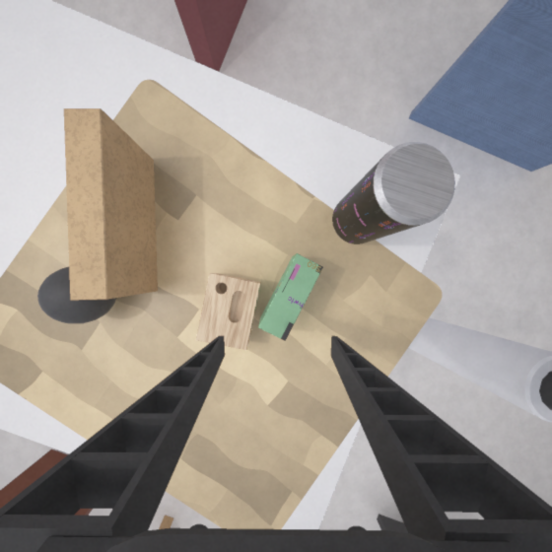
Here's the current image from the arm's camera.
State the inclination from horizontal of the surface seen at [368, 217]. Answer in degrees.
About 90°
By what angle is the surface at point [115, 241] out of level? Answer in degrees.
About 90°
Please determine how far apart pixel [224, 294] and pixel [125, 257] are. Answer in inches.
About 4.2 in
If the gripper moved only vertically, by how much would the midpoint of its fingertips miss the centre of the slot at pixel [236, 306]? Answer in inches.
About 1.9 in
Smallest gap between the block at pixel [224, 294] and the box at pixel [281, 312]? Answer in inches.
About 0.3 in
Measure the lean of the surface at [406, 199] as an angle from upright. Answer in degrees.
About 90°
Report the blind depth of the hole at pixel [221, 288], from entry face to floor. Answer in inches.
About 0.8 in
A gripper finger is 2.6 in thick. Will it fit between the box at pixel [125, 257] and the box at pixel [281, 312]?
Yes
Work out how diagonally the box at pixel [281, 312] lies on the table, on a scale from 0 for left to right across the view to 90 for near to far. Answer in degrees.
About 63°
